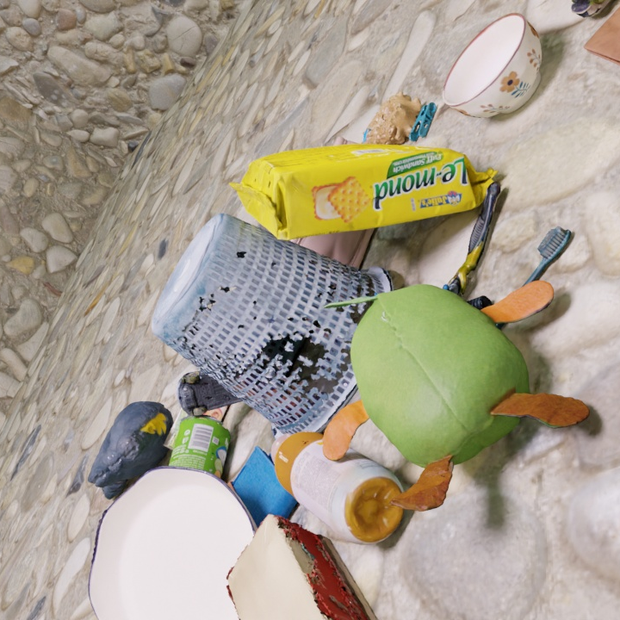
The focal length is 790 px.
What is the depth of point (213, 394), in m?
0.978
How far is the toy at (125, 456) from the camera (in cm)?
115.8
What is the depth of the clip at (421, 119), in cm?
100.9
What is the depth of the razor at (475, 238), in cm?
75.4
